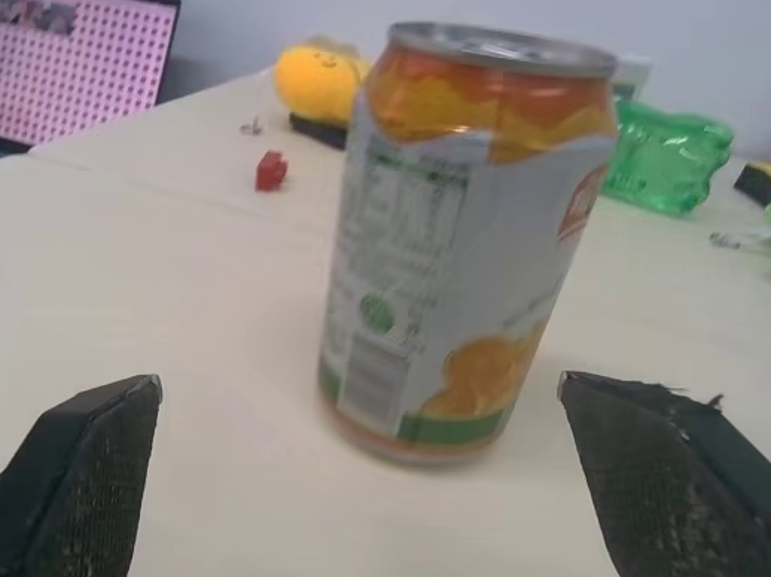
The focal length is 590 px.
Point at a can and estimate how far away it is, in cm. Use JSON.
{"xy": [482, 133], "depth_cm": 13.1}
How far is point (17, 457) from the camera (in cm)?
6.8
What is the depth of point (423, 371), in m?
0.158
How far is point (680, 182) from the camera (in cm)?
39.2
